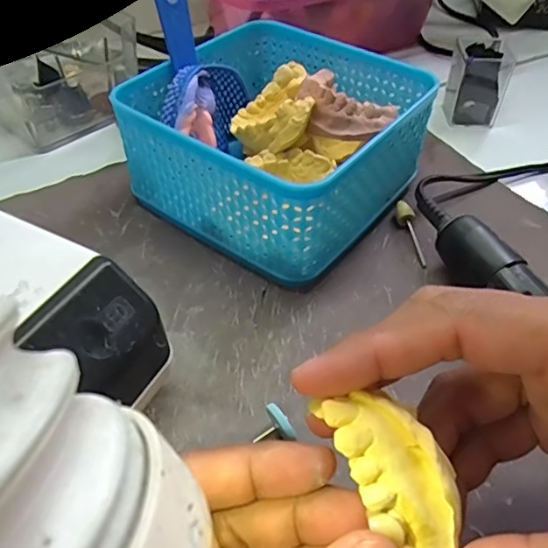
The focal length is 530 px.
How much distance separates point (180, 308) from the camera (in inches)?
9.95

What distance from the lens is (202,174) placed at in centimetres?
24.9

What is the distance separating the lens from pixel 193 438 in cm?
20.8

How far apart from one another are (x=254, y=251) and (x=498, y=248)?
11.5cm

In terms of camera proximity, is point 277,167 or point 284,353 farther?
point 277,167

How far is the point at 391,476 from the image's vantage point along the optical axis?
13.2 centimetres

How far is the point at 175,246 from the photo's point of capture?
0.929 feet

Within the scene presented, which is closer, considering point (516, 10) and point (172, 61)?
point (172, 61)

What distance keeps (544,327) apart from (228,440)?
129 mm

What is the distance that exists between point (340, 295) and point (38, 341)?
145mm

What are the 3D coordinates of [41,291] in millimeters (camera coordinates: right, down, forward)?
(-75, 6, 170)

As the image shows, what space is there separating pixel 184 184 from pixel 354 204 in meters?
0.085

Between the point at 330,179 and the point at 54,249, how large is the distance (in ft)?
0.362

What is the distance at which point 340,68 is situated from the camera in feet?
1.042

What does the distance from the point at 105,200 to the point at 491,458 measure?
0.240 m

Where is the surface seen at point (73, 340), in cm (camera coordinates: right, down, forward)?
(-6.3, 2.1, 16.5)

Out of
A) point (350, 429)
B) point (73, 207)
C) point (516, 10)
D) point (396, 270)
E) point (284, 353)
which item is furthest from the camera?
point (516, 10)

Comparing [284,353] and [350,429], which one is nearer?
[350,429]

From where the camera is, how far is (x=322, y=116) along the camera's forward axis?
0.281 m

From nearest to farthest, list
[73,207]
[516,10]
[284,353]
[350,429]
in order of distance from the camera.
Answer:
[350,429], [284,353], [73,207], [516,10]

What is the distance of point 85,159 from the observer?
1.094 feet

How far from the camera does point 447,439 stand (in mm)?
162

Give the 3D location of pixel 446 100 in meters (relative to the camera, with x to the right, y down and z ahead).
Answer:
(0.127, -0.128, 0.389)
